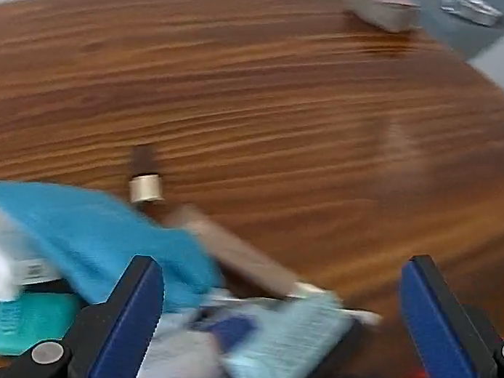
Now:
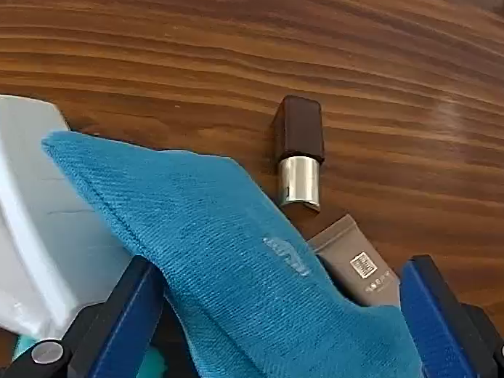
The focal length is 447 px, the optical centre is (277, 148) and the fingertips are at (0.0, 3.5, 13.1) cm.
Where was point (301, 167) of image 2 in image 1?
[145, 181]
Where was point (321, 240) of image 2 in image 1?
[172, 220]
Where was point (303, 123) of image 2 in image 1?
[142, 156]
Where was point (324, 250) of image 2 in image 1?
[171, 224]
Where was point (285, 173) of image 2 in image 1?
[133, 187]
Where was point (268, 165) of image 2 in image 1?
[127, 189]
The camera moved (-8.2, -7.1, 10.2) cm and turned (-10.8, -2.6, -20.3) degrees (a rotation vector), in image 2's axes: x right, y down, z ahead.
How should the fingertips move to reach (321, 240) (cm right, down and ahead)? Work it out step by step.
In image 1: (172, 220)
Lens distortion: small
Corrected for the turn = (172, 220) rotated by (10.8, 2.6, 20.3) degrees = (190, 100)
Disparity in y = 100 − 240 = -140 px
Pixels from centre = 100 − 148 = -48 px
Depth = (focal length × move down − pixels from centre × move ahead) ÷ disparity = (447 × (-7.1) − (-48) × 10.2) ÷ (-140) = (-3173.7 − (-489.6)) ÷ (-140) = -2684.1 ÷ (-140) = 19.2 cm
Right of the camera = (x − centre x) × depth ÷ focal length = (321 − 277) × 19.2 ÷ 447 = 1.9 cm
Down from the camera = (y − centre y) × depth ÷ focal length = (240 − 148) × 19.2 ÷ 447 = 4.0 cm
From the fingertips = (right, down, depth) − fingertips = (1.9, 4.0, 19.2) − (0.0, 3.5, 13.1) = (1.9, 0.5, 6.1) cm
Between the fingers? no
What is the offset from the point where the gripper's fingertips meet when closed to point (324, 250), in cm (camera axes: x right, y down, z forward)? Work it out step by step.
In image 1: (171, 224)
Lens distortion: small
Corrected for the turn = (171, 224) rotated by (10.8, 2.6, 20.3) degrees = (188, 103)
Disparity in y = 103 − 250 = -147 px
Pixels from centre = 103 − 148 = -45 px
Depth = (focal length × move down − pixels from centre × move ahead) ÷ disparity = (447 × (-7.1) − (-45) × 10.2) ÷ (-147) = (-3173.7 − (-459)) ÷ (-147) = -2714.7 ÷ (-147) = 18.5 cm
Right of the camera = (x − centre x) × depth ÷ focal length = (324 − 277) × 18.5 ÷ 447 = 1.9 cm
Down from the camera = (y − centre y) × depth ÷ focal length = (250 − 148) × 18.5 ÷ 447 = 4.2 cm
From the fingertips = (right, down, depth) − fingertips = (1.9, 4.2, 18.5) − (0.0, 3.5, 13.1) = (1.9, 0.7, 5.4) cm
Between the fingers? no
